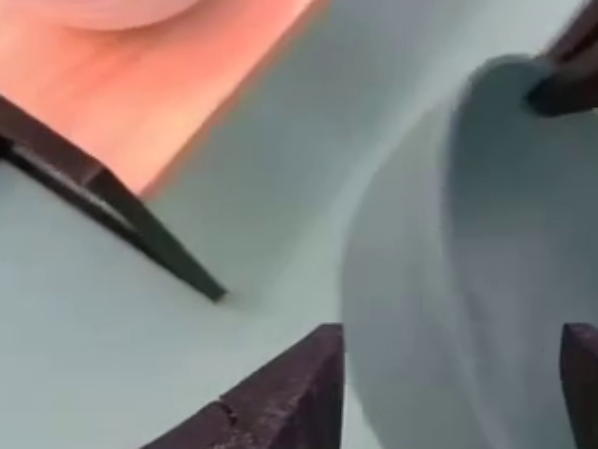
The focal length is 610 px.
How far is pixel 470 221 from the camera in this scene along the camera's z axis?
0.642 ft

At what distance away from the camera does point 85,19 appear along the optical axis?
0.288m

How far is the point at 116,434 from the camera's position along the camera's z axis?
1.301 feet

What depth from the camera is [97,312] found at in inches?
17.05

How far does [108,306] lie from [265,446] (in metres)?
0.390

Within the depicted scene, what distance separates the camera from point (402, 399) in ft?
0.454

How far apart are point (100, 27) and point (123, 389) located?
225 mm

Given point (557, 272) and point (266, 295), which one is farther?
point (266, 295)

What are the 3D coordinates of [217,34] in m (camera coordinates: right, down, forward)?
(-0.038, -0.093, 0.315)

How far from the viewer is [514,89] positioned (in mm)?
186

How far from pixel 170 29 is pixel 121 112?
51 mm

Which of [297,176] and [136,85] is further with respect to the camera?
[297,176]

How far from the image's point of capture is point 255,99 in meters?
0.484

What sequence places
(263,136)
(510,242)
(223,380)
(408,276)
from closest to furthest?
(408,276) → (510,242) → (223,380) → (263,136)

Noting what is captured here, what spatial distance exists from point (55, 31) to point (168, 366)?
8.17 inches

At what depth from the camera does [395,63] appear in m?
0.481

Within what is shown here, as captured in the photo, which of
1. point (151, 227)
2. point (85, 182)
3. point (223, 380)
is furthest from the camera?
point (223, 380)

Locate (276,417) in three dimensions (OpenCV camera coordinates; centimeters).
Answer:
(-0.2, 2.2, 7.1)

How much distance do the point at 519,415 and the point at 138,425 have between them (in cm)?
28.1

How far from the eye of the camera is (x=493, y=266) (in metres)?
0.200

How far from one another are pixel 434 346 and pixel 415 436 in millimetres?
25

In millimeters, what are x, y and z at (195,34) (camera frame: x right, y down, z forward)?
(-49, -93, 317)

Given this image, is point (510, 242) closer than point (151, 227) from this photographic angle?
Yes
